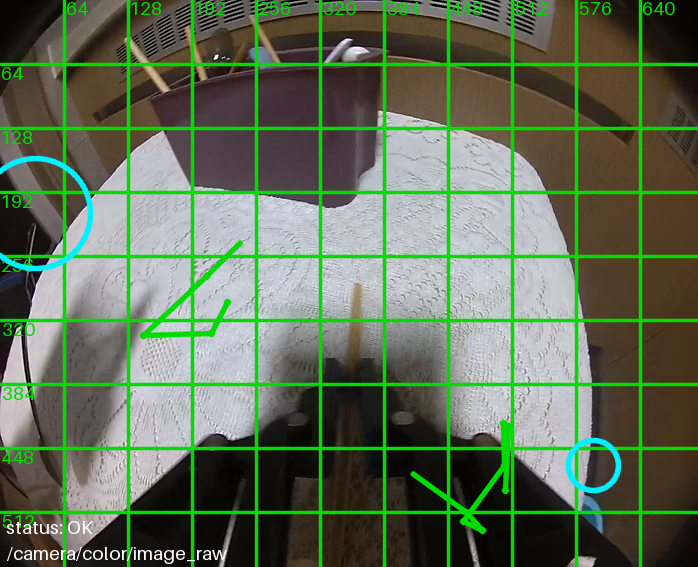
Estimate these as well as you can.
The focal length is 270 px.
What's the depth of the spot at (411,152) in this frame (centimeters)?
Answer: 21.5
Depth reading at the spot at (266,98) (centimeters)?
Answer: 11.8
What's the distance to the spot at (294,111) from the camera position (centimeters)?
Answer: 12.3
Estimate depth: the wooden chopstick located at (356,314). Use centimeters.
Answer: 13.9
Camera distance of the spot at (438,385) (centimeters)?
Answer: 11.8
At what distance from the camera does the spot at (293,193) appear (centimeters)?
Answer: 18.2
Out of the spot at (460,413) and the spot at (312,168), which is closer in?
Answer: spot at (460,413)
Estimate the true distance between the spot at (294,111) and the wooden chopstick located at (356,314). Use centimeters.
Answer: 11.8
